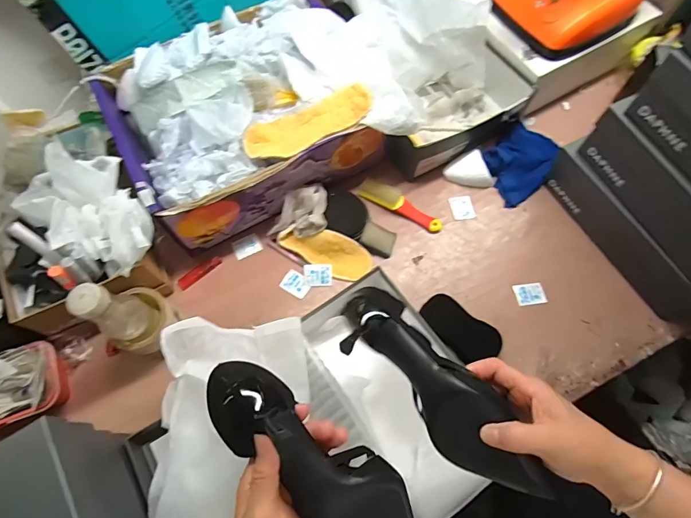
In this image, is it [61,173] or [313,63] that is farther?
[313,63]

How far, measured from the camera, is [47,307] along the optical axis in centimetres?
59.1

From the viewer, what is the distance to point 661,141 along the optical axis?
533 mm

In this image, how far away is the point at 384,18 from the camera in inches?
30.12

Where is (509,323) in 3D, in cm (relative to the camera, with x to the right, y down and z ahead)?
(26.3, 10.4, 65.9)

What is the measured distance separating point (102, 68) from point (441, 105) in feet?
1.91

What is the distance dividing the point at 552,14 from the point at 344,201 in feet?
1.50

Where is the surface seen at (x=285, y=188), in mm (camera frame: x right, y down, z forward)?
(-97, -113, 663)

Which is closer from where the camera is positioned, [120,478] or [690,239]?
[120,478]

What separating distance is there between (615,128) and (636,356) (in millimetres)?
344

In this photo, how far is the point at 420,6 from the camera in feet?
2.45

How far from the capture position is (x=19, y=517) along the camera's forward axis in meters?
0.39

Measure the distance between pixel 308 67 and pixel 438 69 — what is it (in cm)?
28.3

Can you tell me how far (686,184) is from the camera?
0.53 meters

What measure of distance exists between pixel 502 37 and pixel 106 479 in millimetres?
883

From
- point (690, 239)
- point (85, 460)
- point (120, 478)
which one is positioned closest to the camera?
point (85, 460)

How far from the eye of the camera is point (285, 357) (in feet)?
1.67

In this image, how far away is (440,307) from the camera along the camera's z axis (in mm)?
638

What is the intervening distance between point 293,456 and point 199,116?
19.30 inches

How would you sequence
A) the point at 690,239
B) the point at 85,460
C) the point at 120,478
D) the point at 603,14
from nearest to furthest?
the point at 85,460 < the point at 120,478 < the point at 690,239 < the point at 603,14

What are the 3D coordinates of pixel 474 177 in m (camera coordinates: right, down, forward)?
(0.229, -0.144, 0.738)

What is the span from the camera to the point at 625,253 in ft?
2.14

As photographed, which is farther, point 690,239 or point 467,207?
point 467,207
